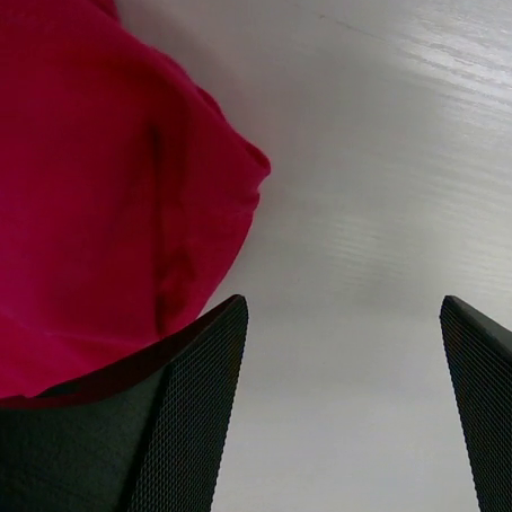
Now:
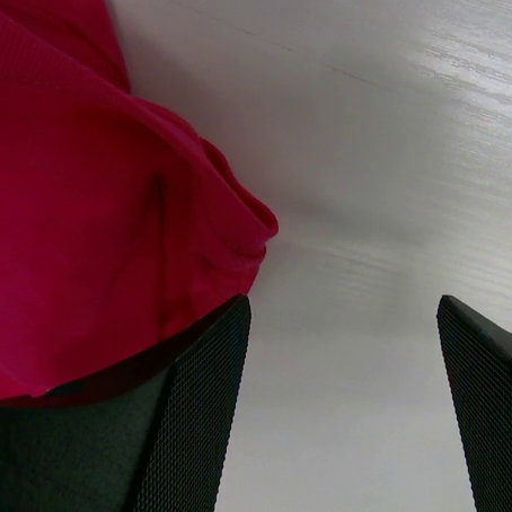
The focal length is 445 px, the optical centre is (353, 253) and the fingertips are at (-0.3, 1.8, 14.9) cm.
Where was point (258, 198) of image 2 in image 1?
[252, 143]
